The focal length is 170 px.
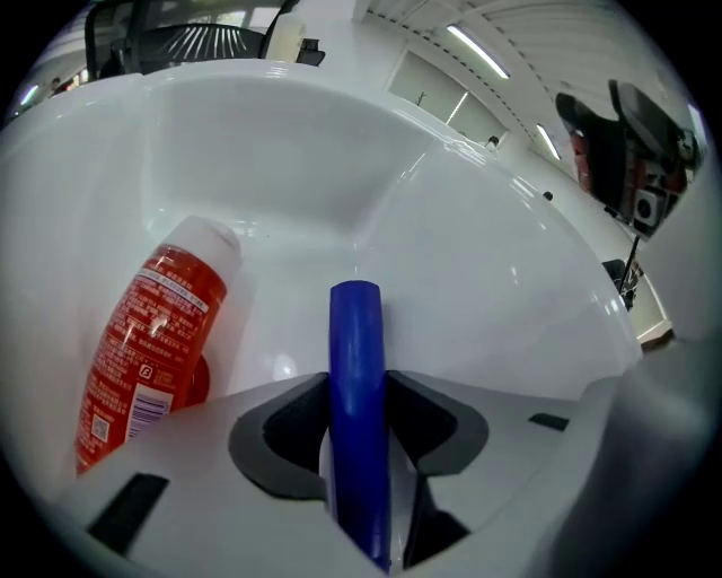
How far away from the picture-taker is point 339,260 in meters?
0.173

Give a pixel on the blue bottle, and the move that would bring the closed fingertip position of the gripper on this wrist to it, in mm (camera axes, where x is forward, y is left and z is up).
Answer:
(355,327), offset (-15, 8, 32)

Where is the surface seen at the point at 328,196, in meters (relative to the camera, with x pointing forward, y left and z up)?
(0.155, 0.028, 0.093)

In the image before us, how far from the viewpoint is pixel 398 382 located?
0.080 m

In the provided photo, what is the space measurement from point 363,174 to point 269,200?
0.310 feet

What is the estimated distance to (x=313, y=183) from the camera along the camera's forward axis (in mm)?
143

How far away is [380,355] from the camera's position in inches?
3.69

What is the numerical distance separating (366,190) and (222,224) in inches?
5.80

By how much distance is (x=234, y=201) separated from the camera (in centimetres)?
13.4

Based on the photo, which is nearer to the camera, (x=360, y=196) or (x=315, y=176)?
(x=315, y=176)

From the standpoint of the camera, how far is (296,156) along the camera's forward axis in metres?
0.121

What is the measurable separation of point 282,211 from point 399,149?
0.422ft

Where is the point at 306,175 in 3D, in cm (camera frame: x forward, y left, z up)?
(13.6, 4.6, 10.6)

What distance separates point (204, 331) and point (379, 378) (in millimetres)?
110

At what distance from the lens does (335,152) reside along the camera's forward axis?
0.413 feet

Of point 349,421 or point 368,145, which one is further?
point 368,145

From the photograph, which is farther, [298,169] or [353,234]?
[353,234]

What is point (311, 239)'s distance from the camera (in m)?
0.170
